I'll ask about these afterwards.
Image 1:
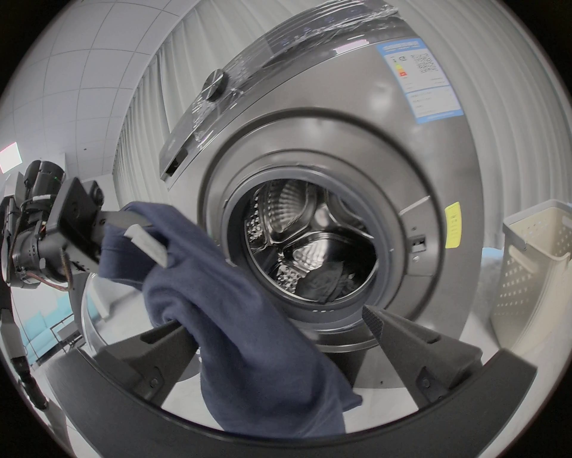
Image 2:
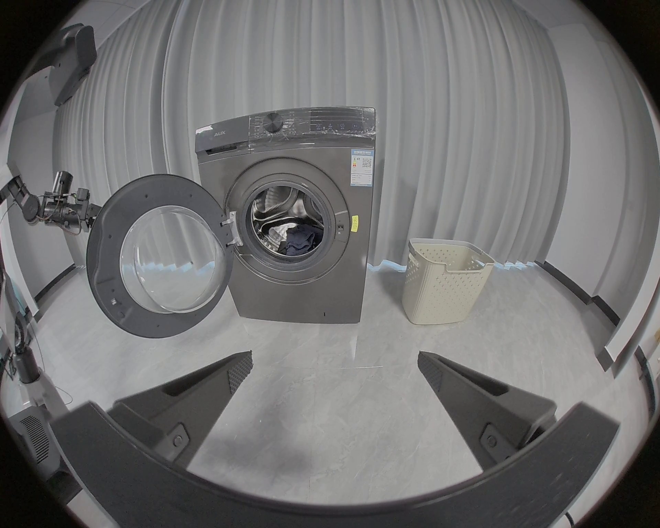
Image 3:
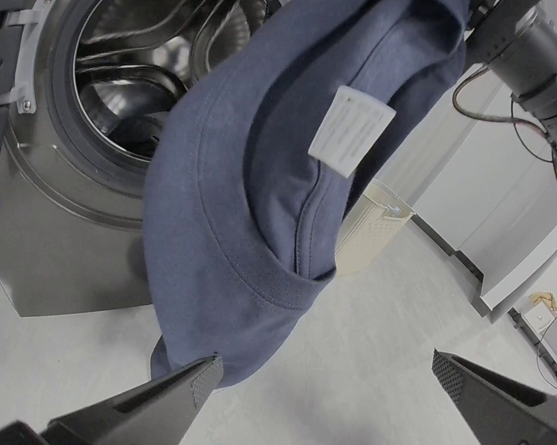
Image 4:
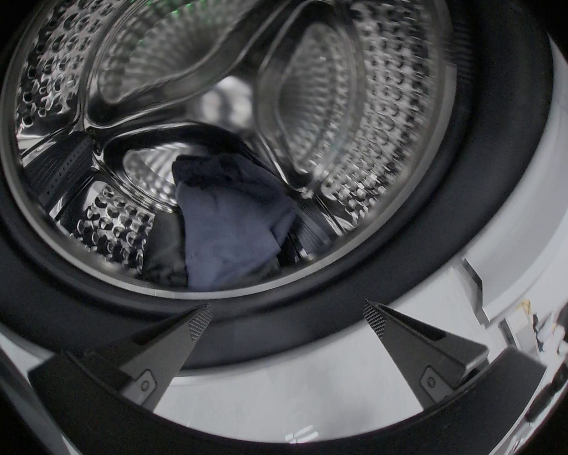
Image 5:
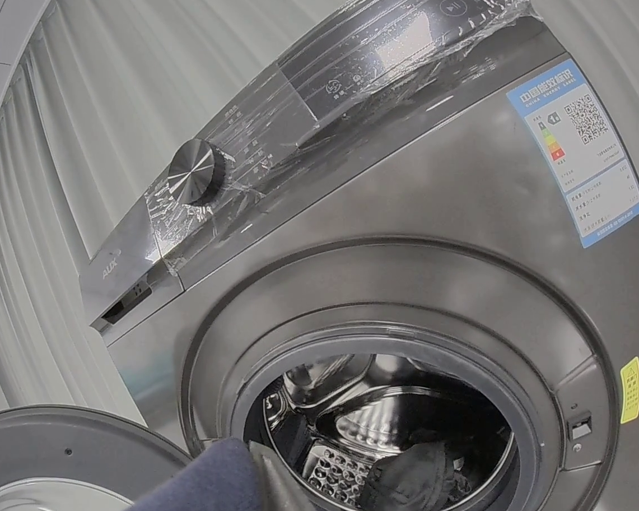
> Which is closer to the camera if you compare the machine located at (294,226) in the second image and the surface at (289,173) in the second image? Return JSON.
{"estimate": "surface at (289,173) in the second image"}
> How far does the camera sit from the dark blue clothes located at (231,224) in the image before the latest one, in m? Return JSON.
{"estimate_m": 0.156}
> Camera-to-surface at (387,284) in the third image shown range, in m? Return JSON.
{"estimate_m": 0.959}
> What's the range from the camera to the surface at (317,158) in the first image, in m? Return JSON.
{"estimate_m": 0.186}
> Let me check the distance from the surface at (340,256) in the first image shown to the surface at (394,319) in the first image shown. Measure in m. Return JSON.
{"estimate_m": 0.477}
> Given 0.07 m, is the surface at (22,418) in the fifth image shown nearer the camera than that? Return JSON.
{"estimate": false}
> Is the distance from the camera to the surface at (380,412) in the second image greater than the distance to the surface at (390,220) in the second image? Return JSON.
{"estimate": false}
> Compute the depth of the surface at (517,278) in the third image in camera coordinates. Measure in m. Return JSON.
{"estimate_m": 0.957}
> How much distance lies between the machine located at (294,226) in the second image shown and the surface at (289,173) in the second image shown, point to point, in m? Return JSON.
{"estimate_m": 0.388}
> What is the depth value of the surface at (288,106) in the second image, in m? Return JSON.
{"estimate_m": 0.783}
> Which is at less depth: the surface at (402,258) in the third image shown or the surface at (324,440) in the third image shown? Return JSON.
{"estimate": "surface at (324,440) in the third image shown"}
